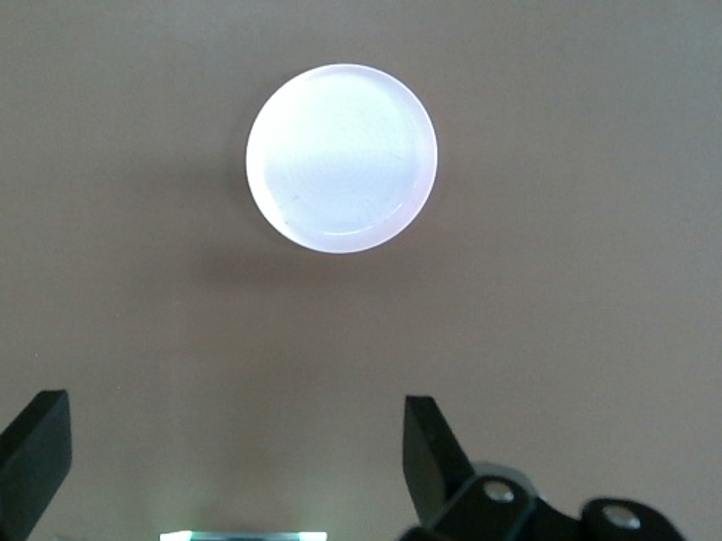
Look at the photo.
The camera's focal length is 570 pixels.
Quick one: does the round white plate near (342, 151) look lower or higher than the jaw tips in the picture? higher
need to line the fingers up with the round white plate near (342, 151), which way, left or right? right
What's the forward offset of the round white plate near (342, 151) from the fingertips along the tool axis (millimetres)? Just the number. 404
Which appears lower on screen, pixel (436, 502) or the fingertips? pixel (436, 502)
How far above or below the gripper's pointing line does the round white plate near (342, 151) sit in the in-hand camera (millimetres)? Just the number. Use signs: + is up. +62
